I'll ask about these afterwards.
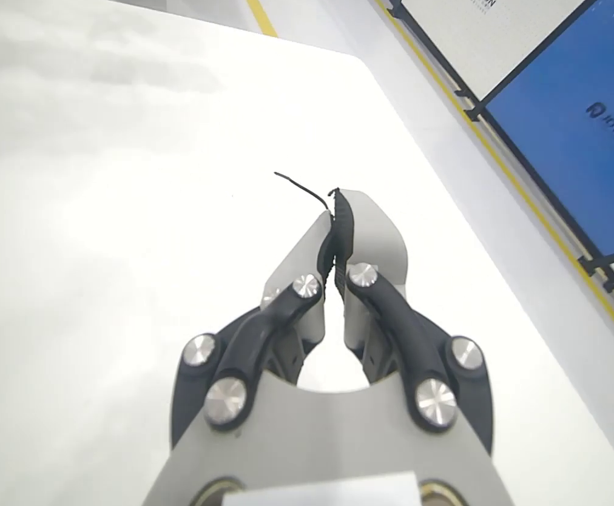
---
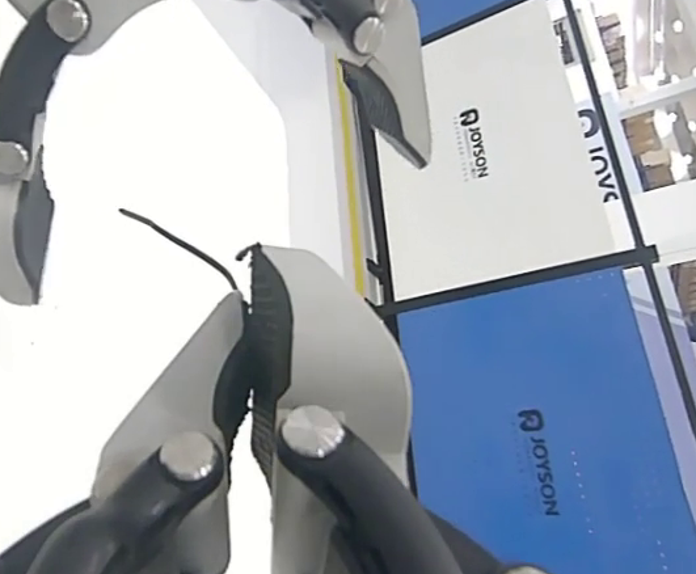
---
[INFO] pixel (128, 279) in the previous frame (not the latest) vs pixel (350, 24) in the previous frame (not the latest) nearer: Pixel (128, 279) in the previous frame (not the latest)
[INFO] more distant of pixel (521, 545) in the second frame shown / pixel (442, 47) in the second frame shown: Pixel (442, 47) in the second frame shown
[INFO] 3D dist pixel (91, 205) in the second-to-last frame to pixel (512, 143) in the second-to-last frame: 2199 millimetres
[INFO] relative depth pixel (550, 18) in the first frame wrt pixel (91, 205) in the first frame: 865 millimetres
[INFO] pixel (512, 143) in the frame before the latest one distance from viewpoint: 1573 millimetres
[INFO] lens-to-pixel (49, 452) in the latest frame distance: 287 millimetres
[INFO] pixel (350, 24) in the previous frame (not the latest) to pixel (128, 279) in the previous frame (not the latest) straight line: 2226 millimetres
